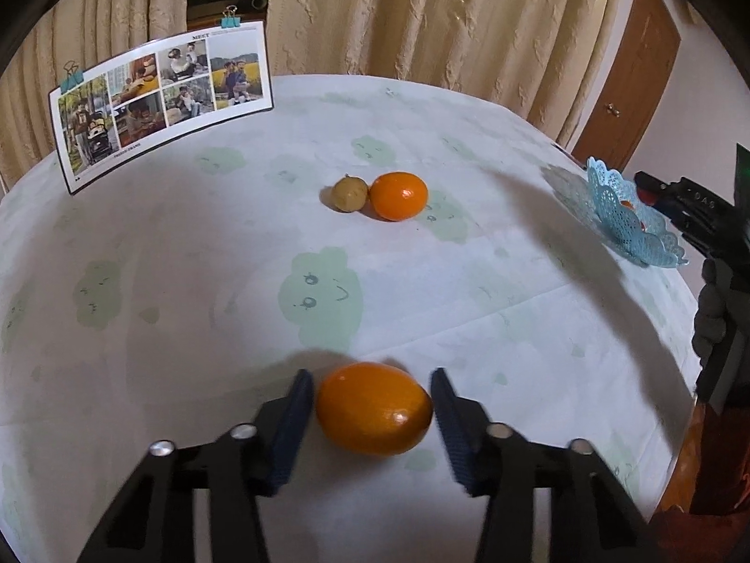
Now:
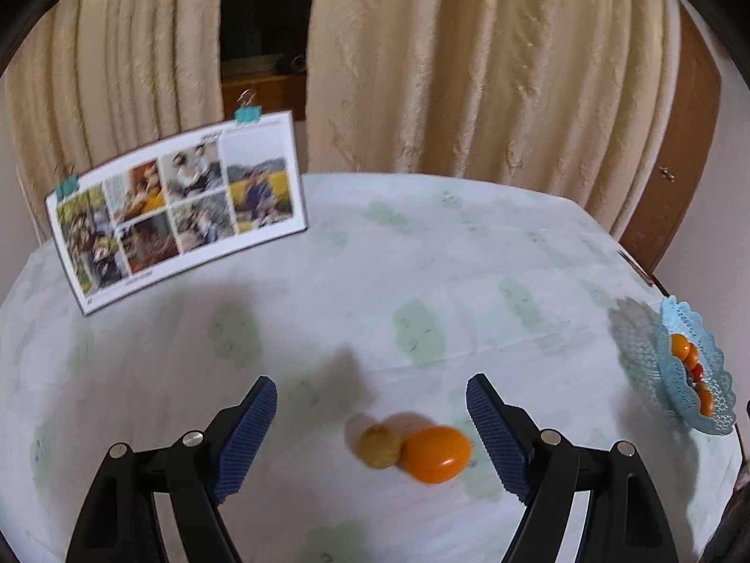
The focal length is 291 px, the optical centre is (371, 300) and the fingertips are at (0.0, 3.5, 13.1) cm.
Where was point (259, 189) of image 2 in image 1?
[236, 75]
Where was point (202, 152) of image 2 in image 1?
[192, 47]
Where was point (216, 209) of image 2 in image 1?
[200, 90]
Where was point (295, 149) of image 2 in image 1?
[265, 49]
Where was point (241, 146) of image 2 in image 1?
[224, 43]
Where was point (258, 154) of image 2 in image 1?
[237, 50]
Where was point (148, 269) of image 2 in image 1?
[137, 142]
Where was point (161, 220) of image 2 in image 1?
[153, 99]
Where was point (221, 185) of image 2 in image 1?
[206, 71]
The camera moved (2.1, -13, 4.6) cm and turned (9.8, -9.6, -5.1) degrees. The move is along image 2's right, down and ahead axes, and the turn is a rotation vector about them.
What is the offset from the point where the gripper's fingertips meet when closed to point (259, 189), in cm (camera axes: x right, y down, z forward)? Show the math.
Same point in image 1: (236, 75)
Lens distortion: too large to triangulate
Depth by eye ≈ 27.8 cm
Right of the camera ≈ -12.0 cm
Down from the camera ≈ -12.0 cm
Offset = (right, down, depth) − fingertips = (-12.0, -12.0, 27.8) − (0.0, 3.5, 13.1) = (-12.0, -15.5, 14.7) cm
Between the fingers? no
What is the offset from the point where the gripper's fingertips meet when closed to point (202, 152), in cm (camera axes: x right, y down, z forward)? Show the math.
Same point in image 1: (192, 47)
Lens distortion: too large to triangulate
Depth by eye ≈ 22.6 cm
Right of the camera ≈ -16.9 cm
Down from the camera ≈ -14.9 cm
Offset = (right, down, depth) − fingertips = (-16.9, -14.9, 22.6) − (0.0, 3.5, 13.1) = (-16.9, -18.4, 9.5) cm
Between the fingers? no
